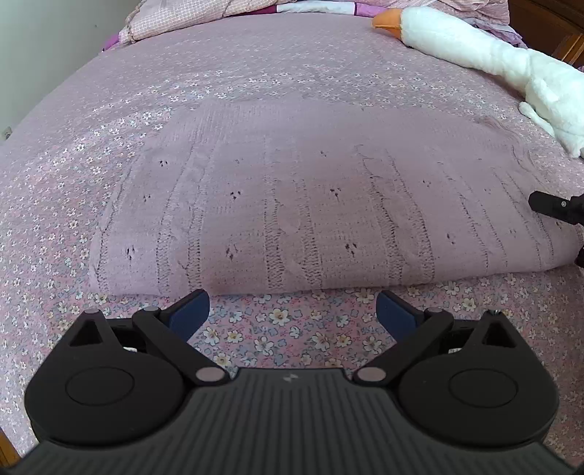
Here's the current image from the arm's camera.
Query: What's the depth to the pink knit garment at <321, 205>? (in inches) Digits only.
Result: 7.7
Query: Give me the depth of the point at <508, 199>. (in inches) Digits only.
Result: 7.9
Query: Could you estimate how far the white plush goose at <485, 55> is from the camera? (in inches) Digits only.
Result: 15.0
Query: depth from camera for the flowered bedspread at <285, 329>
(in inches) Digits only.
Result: 6.6
